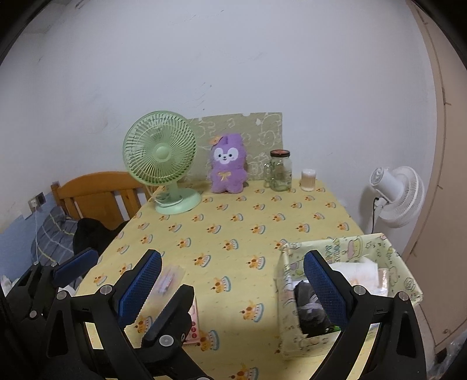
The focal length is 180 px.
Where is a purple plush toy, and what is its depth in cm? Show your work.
Position in the image: (229, 174)
Edge pixels: (228, 134), (228, 192)
Apparent size = 192 - 134 = 58 px
Actual size ≈ 21.8 cm
Distance = focal length · actual size / apparent size = 180 · 21.8 / 58 = 67.7 cm
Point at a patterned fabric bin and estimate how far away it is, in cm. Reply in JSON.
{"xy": [375, 245], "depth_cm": 23.6}
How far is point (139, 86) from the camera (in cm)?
57.2
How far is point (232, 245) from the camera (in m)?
0.41
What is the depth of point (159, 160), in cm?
43.5
